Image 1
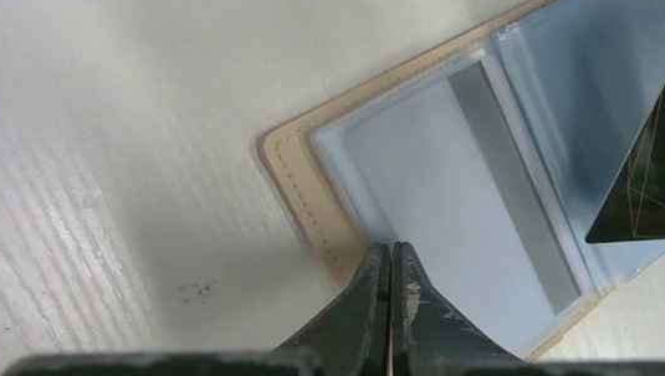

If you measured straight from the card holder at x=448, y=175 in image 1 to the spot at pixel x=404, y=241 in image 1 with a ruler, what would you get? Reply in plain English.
The distance is about 2.4 centimeters.
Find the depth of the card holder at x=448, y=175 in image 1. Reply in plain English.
15.7 centimeters or so.
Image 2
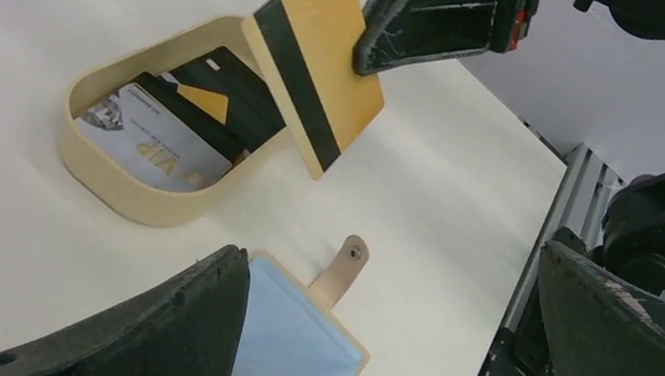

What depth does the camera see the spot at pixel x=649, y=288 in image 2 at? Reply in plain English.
Around 37.8 centimeters.
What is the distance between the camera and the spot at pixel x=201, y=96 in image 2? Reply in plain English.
About 39.4 centimeters.
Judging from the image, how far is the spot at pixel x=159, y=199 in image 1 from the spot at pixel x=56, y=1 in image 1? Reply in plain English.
Around 5.1 centimeters.
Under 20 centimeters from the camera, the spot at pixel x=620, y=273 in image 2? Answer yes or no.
no
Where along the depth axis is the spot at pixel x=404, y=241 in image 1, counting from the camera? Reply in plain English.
Maybe 15.1 centimeters.
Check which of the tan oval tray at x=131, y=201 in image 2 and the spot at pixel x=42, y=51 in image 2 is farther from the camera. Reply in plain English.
The spot at pixel x=42, y=51 in image 2 is further.
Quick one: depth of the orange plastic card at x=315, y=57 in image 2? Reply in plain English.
Somewhere near 20.9 centimeters.
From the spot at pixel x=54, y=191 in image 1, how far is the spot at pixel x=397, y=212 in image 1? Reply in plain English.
About 8.6 centimeters.
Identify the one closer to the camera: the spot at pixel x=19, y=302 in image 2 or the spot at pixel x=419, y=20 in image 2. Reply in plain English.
The spot at pixel x=419, y=20 in image 2 is nearer the lens.
